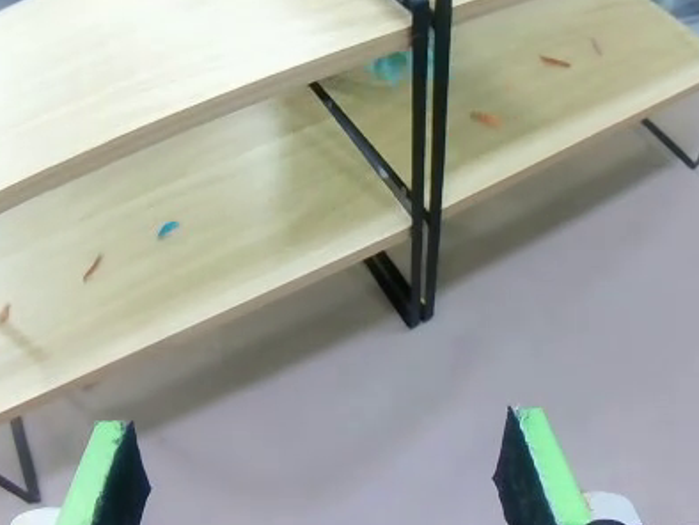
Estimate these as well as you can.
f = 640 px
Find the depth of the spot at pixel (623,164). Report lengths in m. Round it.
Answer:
0.71 m or so.
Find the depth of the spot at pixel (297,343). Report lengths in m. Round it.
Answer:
0.61 m or so.
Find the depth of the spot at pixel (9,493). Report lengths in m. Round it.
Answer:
0.53 m or so.
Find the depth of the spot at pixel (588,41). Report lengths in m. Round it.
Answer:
0.60 m or so.
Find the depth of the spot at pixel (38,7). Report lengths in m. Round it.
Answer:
0.39 m or so.
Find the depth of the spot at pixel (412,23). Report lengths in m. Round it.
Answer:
0.33 m or so.
